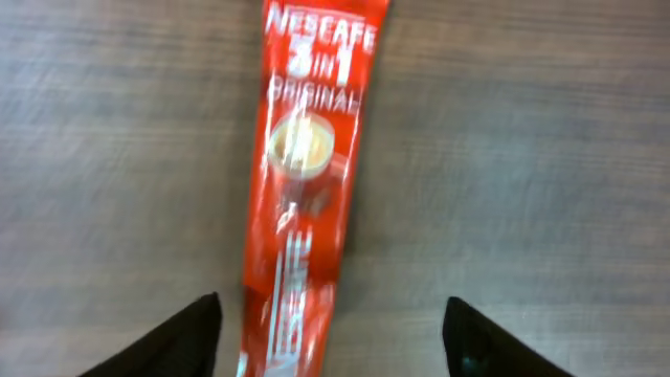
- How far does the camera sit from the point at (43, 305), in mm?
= 102
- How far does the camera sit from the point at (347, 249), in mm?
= 114
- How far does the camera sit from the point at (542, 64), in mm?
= 114
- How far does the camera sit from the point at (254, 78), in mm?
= 100
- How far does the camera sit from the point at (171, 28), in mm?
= 94
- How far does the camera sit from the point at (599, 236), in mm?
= 129
